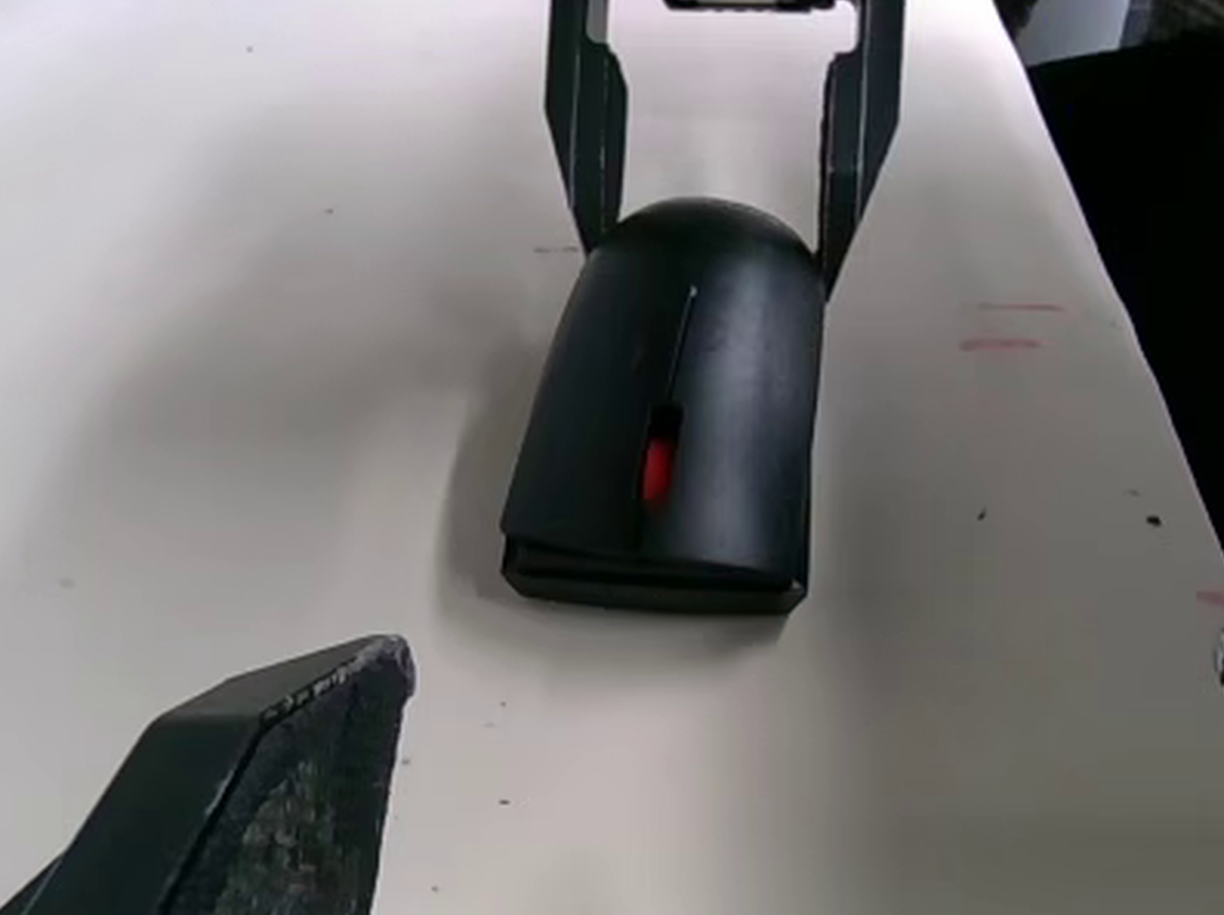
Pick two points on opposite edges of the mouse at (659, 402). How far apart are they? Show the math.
Actual size ≈ 5.5 cm
Edges: (537, 395), (814, 413)
Size in pixels = sqrt((814 - 537)^2 + (413 - 395)^2) = 278 px
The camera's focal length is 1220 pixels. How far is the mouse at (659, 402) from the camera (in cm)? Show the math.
Distance = focal length * actual size / size in pixels = 1220 * 5.5 / 278 = 24.1 cm
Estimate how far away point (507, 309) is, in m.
0.307
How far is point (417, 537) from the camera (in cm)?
24.3
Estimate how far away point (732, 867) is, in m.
0.184
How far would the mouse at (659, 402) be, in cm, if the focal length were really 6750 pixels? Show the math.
Distance = focal length * actual size / size in pixels = 6750 * 5.5 / 278 = 133.5 cm
